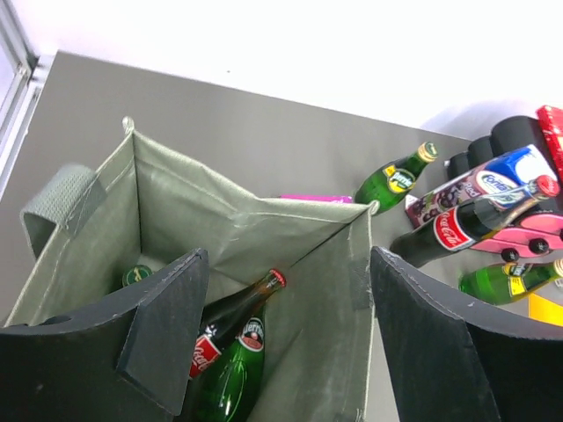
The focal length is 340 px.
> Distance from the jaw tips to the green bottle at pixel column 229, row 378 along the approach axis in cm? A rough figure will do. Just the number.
3
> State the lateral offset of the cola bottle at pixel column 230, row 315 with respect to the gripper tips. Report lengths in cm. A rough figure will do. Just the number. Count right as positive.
-7
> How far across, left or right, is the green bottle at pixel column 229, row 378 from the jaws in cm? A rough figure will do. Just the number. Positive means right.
-7
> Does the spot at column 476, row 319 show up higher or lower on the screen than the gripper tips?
lower
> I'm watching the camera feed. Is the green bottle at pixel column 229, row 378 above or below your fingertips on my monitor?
below
